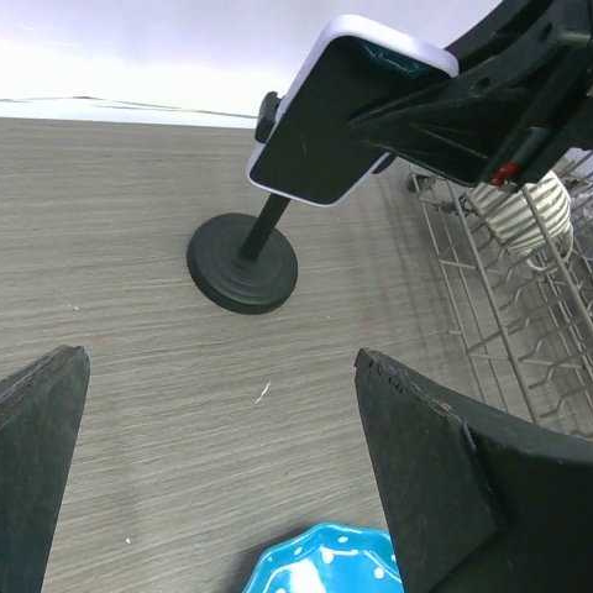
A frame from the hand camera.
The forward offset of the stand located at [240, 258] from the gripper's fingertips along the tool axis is 10 inches.
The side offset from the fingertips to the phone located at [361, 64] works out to 3 inches to the right.
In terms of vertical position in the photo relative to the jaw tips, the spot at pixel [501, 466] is further down.
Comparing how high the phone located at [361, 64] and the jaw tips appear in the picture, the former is higher.
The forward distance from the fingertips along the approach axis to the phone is 6 inches.
